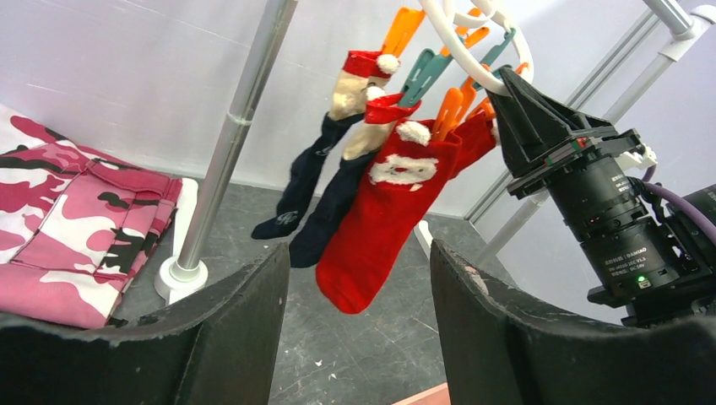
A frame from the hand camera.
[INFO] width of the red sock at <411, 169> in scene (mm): 65
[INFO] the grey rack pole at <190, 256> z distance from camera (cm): 42.7
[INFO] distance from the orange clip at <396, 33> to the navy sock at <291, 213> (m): 0.194
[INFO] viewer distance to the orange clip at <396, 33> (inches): 11.9
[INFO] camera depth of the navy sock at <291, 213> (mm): 371
